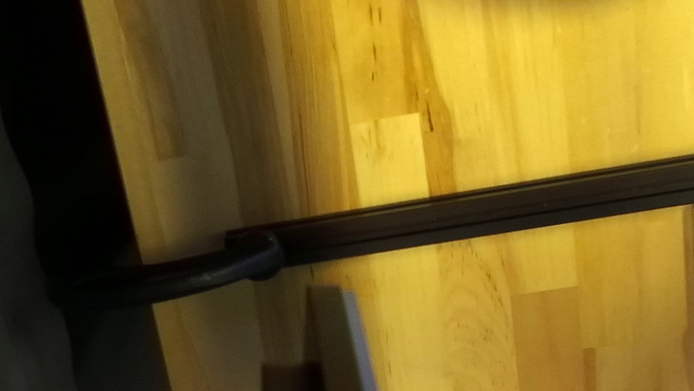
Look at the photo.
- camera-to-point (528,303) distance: 508 millimetres
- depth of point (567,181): 493 millimetres
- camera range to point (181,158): 484 millimetres
